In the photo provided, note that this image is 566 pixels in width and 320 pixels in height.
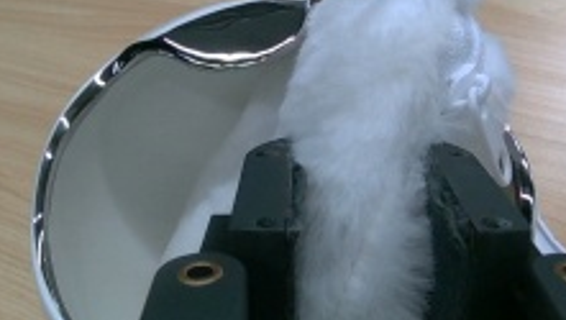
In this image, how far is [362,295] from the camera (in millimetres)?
82

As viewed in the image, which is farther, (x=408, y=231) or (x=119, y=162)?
(x=119, y=162)

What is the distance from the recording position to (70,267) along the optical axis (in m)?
0.152

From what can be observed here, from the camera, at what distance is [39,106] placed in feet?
1.043

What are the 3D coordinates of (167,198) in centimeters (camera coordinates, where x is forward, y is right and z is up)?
(20.5, -4.2, -1.4)

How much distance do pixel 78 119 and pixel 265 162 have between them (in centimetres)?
8.0

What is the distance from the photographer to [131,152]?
0.618 ft

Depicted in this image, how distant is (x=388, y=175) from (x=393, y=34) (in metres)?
0.024

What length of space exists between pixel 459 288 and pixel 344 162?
0.026 meters

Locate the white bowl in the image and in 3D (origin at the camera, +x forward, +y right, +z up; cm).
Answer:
[116, 183], at (19.2, -5.6, -0.8)

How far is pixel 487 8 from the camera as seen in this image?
1.120ft

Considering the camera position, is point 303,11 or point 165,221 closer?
point 303,11

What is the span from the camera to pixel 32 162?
0.289 m

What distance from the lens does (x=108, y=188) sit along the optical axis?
0.623ft

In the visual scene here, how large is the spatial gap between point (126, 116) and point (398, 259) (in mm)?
115

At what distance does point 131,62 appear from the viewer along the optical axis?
156 millimetres

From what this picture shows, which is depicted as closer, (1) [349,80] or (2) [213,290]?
(2) [213,290]

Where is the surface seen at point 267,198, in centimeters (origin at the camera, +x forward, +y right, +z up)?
(8.2, -0.2, -0.6)
